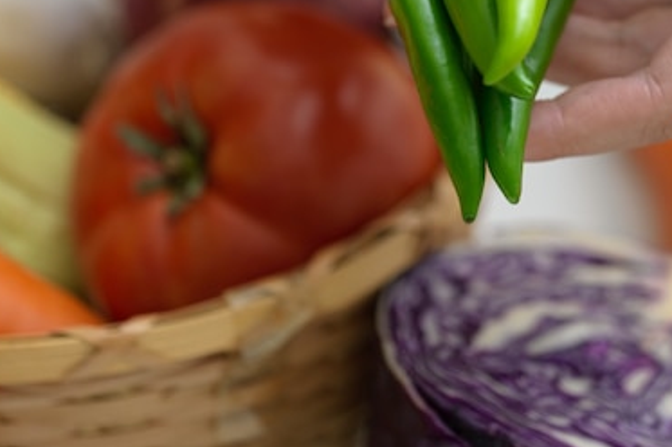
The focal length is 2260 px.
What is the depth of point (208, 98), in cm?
51.8
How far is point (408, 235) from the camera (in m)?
0.497
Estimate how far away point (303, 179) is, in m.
0.506
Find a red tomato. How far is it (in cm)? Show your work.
Position in the image: (240, 150)
Opposite edges: (78, 240), (402, 63)
Span in pixels = √((402 − 78)² + (240 − 63)²) = 369 px
Actual span ≈ 8.4 cm
Depth = focal length × actual span / span in pixels = 2260 × 8.4 / 369 = 51.4 cm
